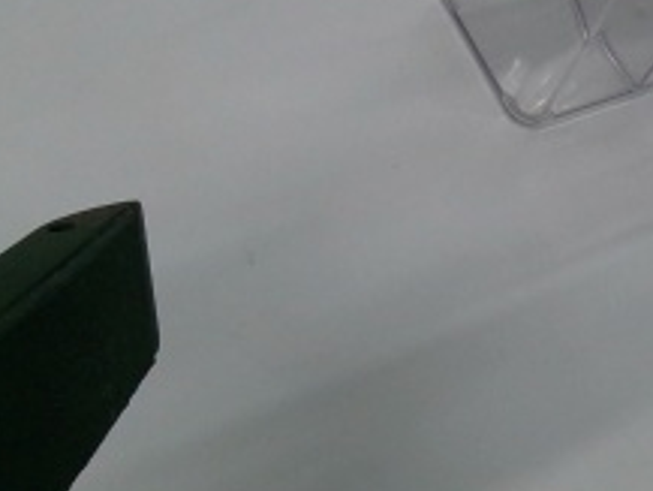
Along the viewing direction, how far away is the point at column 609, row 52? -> 18.1 centimeters.
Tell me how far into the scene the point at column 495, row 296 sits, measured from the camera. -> 16.8 centimeters.
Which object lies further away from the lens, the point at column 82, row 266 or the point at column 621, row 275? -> The point at column 621, row 275.
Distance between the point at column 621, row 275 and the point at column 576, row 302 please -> 1.6 centimeters.
